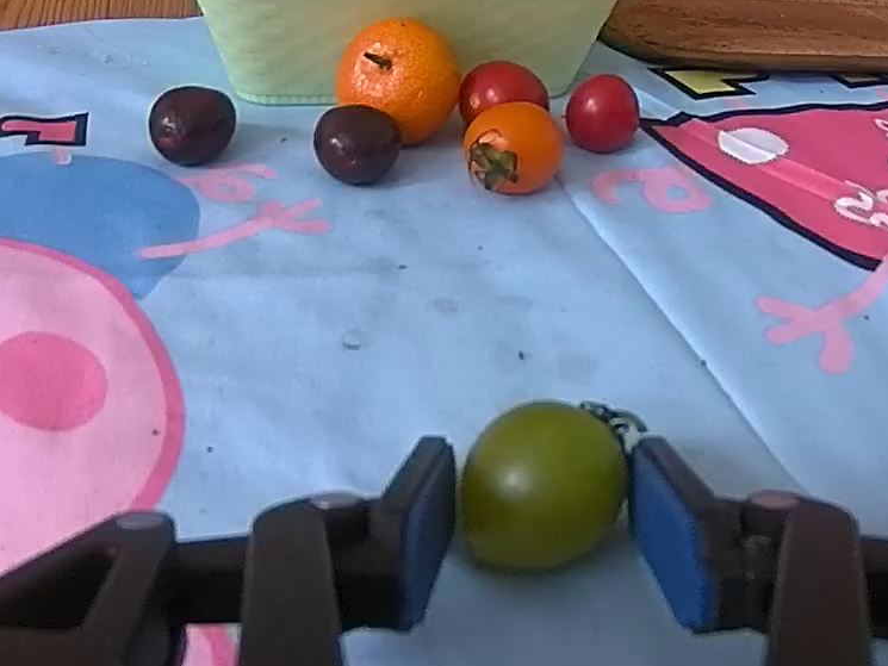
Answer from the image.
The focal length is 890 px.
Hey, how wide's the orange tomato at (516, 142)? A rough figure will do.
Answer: about 29 millimeters
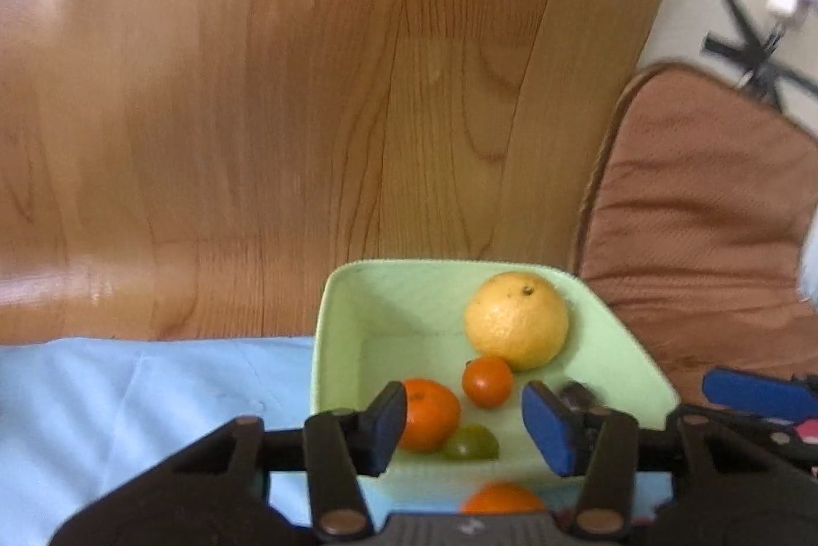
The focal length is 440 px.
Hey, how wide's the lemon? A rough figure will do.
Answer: about 63 millimeters
